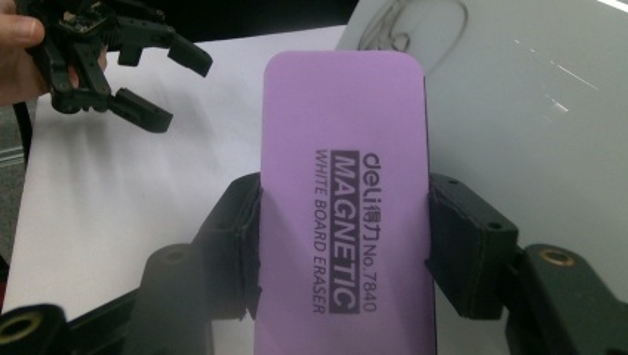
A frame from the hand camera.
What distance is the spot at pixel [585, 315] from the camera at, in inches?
2 in
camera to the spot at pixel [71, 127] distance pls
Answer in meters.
0.33 m
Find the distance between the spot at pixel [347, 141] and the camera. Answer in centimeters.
9 cm
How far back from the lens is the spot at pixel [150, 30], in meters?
0.28 m
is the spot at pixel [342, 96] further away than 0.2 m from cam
no
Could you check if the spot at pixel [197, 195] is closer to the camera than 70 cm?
yes
